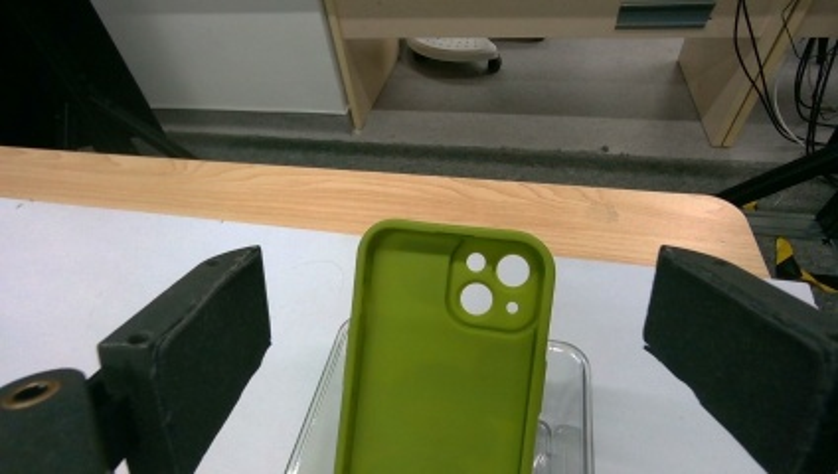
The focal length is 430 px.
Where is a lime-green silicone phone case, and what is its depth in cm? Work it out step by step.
Location: (441, 407)
Opposite edges: (348, 344), (544, 364)
Span in pixels = sqrt((544 - 348)^2 + (364 - 344)^2) = 197 px
Real span: about 7.6 cm
Distance from the camera = focal length * real span / span in pixels = 430 * 7.6 / 197 = 16.6 cm
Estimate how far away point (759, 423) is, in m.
0.069
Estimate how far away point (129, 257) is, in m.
0.326
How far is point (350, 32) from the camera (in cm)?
129.2
